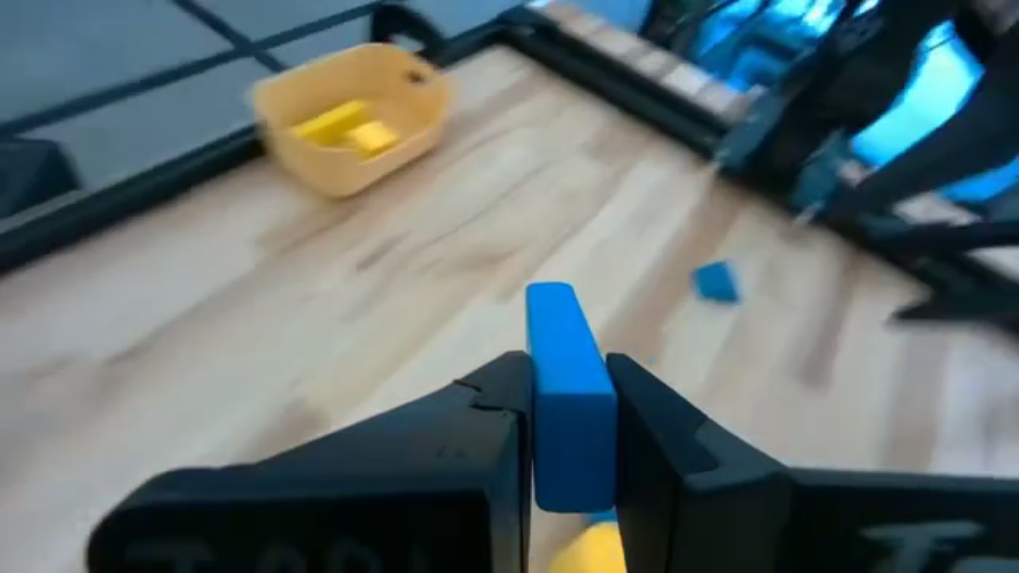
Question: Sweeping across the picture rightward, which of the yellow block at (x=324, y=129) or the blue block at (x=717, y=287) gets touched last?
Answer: the blue block

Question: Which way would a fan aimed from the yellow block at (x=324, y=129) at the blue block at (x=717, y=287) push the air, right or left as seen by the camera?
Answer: right

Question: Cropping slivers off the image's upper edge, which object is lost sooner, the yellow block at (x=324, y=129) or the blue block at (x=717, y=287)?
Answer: the yellow block

